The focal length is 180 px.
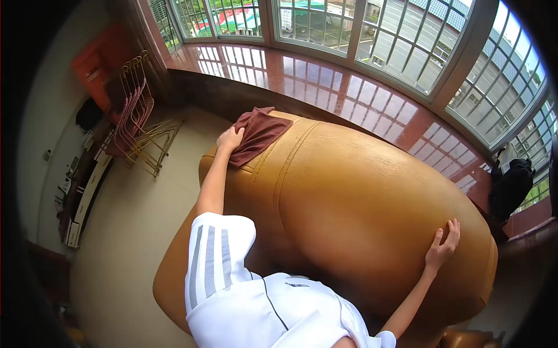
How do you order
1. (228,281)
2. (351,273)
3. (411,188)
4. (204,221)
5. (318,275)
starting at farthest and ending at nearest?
1. (318,275)
2. (351,273)
3. (411,188)
4. (204,221)
5. (228,281)

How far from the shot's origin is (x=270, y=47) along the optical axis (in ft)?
4.03

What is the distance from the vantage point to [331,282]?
1.411 feet

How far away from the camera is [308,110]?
0.97m

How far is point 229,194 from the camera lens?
45.8 centimetres

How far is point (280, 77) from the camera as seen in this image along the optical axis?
5.248 feet

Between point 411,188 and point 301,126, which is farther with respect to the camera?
point 301,126

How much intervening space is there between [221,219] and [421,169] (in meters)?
0.45

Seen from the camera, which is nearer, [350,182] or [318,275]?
[350,182]

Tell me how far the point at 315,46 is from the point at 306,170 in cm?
118.4

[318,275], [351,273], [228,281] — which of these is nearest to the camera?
[228,281]

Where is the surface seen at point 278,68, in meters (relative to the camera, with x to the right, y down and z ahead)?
(-0.114, -1.022, 1.473)

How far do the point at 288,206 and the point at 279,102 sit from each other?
83.2 cm

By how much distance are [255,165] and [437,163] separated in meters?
1.78

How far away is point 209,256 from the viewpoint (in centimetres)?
17.4

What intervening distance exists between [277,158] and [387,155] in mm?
269

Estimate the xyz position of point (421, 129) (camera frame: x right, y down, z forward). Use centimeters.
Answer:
(87.6, -31.0, 93.5)

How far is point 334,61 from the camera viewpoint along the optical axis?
3.635ft

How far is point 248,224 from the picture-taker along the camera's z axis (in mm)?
275

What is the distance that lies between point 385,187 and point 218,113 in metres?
1.65

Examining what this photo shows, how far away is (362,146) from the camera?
1.315ft

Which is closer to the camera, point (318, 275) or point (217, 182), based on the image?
point (217, 182)

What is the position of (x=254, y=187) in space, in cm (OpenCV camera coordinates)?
(-8.7, 2.8, 42.6)
